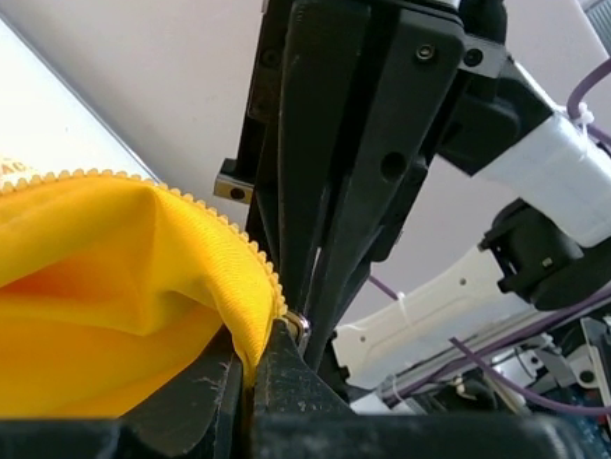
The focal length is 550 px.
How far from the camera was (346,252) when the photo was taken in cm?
17.3

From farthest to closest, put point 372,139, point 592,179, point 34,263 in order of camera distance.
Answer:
point 592,179, point 372,139, point 34,263

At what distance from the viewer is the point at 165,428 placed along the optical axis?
7.2 cm

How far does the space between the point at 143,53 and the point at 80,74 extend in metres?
0.106

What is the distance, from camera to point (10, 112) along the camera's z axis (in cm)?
64.6

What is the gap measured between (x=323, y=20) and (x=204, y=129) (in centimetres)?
68.8

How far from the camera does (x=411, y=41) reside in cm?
16.4

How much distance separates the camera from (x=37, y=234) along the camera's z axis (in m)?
0.125

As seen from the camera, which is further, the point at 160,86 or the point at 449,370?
the point at 449,370

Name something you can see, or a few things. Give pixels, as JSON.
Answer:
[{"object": "metal slider", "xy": [295, 329]}]

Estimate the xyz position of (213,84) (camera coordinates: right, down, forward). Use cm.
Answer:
(-13.3, -20.8, 79.5)

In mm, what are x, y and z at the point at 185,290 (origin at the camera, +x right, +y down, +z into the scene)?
(-29, 15, 130)

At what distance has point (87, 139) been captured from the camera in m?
0.731

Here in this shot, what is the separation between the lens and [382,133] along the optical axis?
17.2 centimetres

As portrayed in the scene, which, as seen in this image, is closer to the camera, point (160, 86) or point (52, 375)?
point (52, 375)

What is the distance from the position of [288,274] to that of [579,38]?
682mm

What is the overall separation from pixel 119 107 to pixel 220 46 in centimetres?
18.3

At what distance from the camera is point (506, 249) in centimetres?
50.5
